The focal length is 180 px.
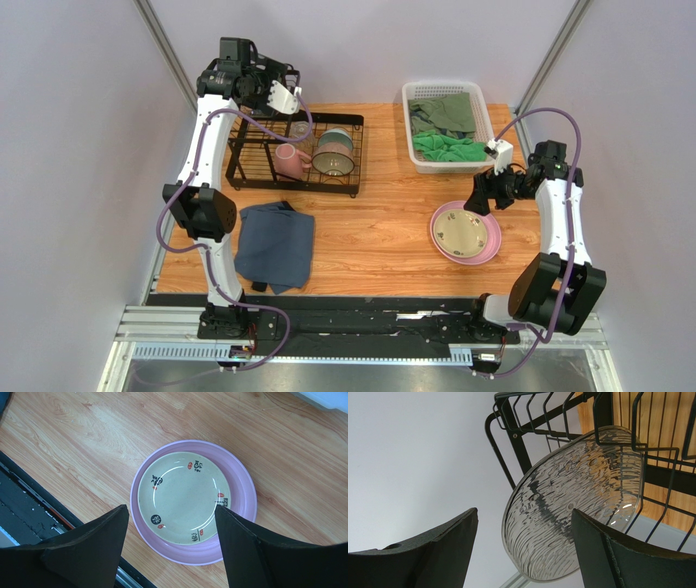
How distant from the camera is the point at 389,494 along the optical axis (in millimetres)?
287

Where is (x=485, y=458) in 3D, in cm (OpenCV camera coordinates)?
(-7.0, -6.1, 35.0)

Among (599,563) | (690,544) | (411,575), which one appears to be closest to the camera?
(411,575)

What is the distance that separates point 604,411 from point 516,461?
19.6 centimetres

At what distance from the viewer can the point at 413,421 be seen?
274 mm

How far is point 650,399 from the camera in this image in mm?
292

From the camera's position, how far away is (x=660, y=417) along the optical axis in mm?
296

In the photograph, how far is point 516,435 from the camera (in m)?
0.241

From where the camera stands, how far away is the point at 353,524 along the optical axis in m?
0.275

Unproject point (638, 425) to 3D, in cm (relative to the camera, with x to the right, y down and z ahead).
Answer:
(21.7, -12.0, 32.9)

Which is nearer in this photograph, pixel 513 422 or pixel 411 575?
pixel 411 575

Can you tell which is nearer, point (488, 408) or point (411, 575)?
point (411, 575)

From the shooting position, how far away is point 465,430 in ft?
1.035

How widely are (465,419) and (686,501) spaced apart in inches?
17.42

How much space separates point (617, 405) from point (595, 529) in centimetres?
33.1

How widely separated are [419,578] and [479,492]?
30.1 centimetres

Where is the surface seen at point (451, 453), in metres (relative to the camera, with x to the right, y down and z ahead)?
(-0.122, -0.062, 0.316)

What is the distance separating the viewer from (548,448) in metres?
0.421

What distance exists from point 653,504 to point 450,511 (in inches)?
17.52

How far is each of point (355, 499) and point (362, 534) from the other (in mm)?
59

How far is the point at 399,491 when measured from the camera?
293 mm

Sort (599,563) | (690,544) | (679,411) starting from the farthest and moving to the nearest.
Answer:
1. (690,544)
2. (679,411)
3. (599,563)

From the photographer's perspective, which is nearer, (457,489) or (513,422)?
(513,422)
